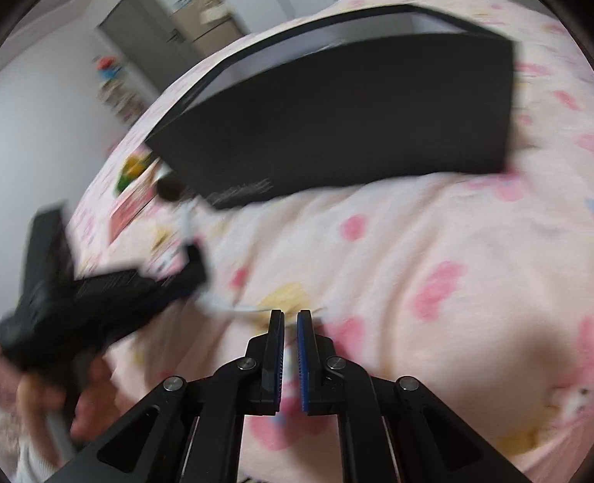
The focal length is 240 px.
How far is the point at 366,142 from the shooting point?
0.487 ft

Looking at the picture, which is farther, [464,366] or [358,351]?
[358,351]

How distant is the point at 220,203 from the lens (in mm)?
235

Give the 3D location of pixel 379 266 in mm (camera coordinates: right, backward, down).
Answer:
(46, -126, 14)

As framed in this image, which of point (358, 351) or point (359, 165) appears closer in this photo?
point (358, 351)

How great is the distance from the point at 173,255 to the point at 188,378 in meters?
0.13

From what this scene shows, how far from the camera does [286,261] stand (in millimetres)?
161

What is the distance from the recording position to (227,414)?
5.0 centimetres

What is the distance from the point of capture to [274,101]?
13.0 centimetres

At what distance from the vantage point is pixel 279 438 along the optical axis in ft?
0.31

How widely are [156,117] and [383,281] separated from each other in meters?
0.98

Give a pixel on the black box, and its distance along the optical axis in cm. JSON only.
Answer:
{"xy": [342, 118], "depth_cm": 13.5}

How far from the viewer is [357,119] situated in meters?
0.13

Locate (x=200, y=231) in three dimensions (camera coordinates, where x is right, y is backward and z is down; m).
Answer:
(-0.096, -0.226, -0.011)

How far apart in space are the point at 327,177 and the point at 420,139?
7.9cm

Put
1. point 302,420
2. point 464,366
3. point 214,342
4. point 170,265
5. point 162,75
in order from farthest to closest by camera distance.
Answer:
1. point 162,75
2. point 170,265
3. point 214,342
4. point 302,420
5. point 464,366

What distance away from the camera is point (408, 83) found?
0.10 m

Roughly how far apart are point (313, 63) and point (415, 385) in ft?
0.51
